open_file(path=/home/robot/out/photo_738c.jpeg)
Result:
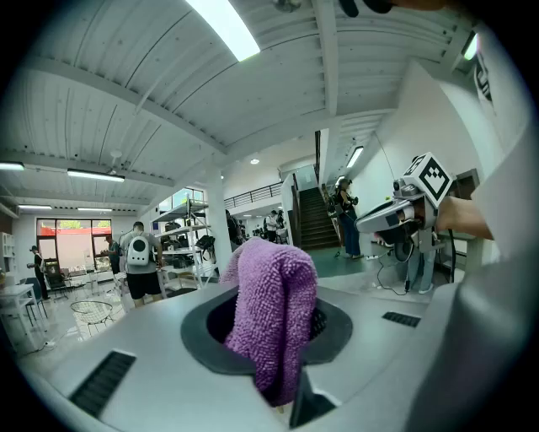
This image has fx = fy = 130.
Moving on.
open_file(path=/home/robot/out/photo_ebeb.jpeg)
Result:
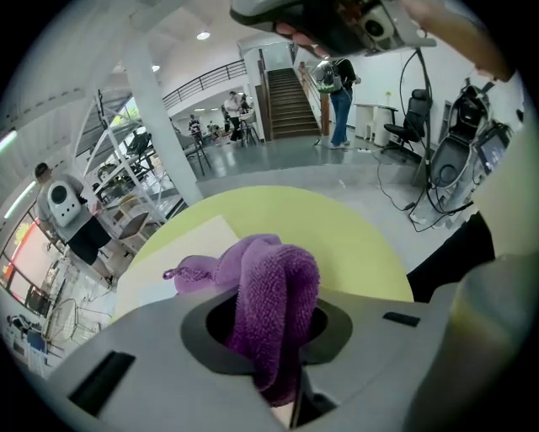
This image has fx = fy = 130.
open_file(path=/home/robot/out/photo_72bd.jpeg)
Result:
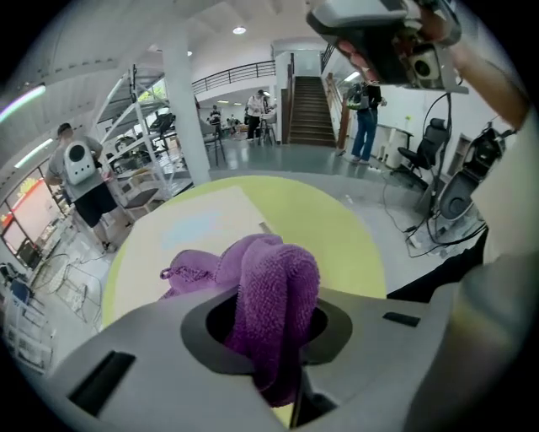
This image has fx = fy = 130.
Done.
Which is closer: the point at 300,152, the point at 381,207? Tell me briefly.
Should be the point at 381,207.
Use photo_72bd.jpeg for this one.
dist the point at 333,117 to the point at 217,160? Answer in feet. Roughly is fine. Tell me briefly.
Looks like 11 ft.
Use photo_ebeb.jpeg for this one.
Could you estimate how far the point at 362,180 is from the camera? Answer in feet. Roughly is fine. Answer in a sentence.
It's about 4 ft away.
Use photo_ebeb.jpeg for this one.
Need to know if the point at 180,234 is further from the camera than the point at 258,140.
No.
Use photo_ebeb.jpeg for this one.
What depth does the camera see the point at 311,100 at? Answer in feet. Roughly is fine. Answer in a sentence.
It's roughly 9 ft from the lens.
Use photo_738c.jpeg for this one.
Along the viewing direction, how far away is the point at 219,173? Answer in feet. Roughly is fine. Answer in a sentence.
I'd say 8 ft.
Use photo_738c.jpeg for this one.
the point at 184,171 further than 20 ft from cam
No.
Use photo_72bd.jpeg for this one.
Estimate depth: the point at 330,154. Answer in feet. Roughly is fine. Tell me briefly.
Approximately 7 ft.
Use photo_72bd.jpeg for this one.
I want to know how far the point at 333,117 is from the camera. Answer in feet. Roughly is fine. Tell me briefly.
Maybe 9 ft.
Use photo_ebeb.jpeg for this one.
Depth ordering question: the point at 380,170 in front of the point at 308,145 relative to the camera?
Yes.
